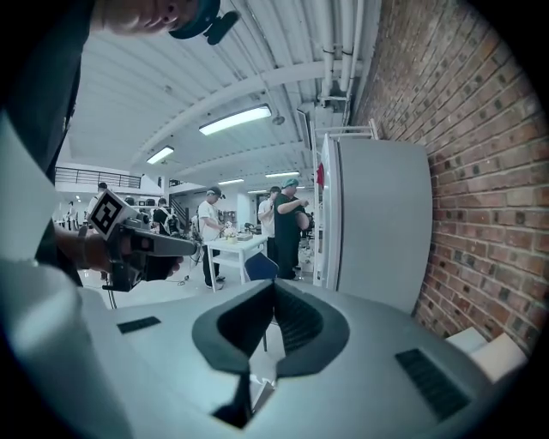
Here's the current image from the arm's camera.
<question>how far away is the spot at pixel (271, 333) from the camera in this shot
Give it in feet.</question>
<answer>approximately 3.2ft</answer>
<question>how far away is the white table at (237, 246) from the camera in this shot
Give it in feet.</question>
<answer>approximately 4.6ft</answer>
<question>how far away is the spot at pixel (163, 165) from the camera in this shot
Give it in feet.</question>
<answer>approximately 10.2ft</answer>
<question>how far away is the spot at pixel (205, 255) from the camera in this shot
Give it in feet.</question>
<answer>approximately 5.7ft</answer>
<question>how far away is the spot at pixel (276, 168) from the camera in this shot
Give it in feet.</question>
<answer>approximately 13.5ft</answer>
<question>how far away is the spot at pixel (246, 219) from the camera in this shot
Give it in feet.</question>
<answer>approximately 13.5ft</answer>
